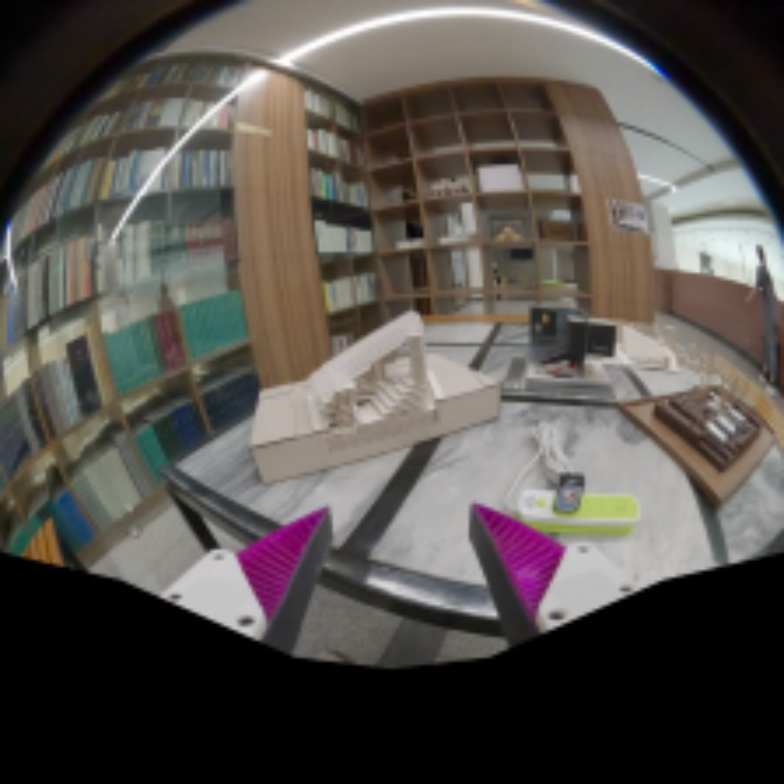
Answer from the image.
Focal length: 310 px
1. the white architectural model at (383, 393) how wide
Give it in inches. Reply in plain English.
The true width of the white architectural model at (383, 393) is 9 in.
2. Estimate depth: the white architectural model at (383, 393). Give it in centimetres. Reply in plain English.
In camera coordinates, the white architectural model at (383, 393) has a depth of 66 cm.
